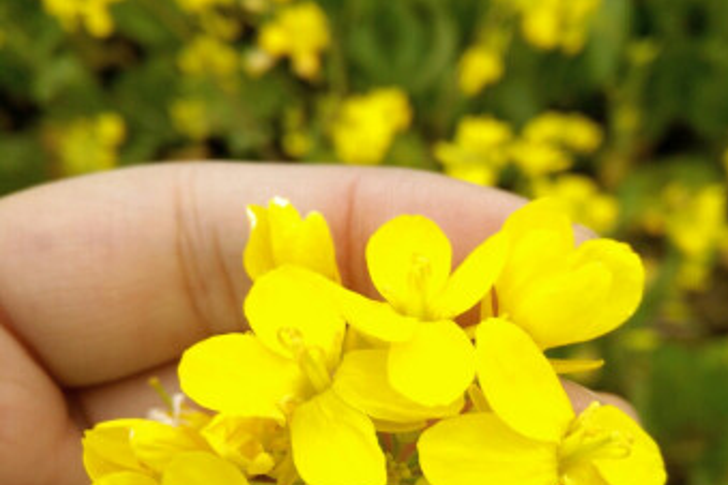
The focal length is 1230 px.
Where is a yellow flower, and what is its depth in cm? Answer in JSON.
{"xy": [303, 380], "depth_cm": 12.6}
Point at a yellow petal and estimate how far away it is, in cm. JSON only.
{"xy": [486, 464], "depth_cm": 12.3}
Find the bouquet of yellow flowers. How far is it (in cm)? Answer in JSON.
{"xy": [394, 462], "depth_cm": 13.0}
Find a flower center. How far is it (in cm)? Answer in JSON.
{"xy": [593, 445], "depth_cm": 12.4}
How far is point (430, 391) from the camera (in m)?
0.118
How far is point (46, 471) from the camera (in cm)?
16.9
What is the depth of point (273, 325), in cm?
12.7
